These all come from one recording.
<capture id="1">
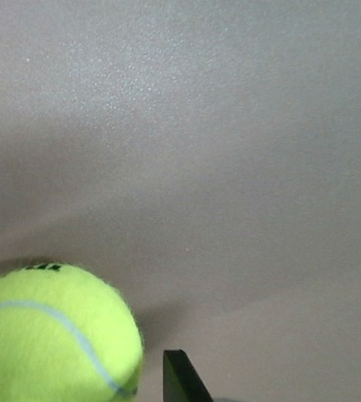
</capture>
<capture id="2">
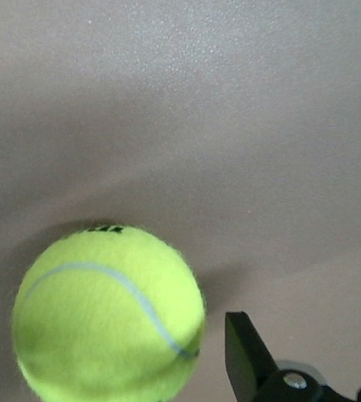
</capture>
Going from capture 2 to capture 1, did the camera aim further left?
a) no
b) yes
a
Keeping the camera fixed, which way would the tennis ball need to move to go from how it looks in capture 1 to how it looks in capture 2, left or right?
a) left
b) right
b
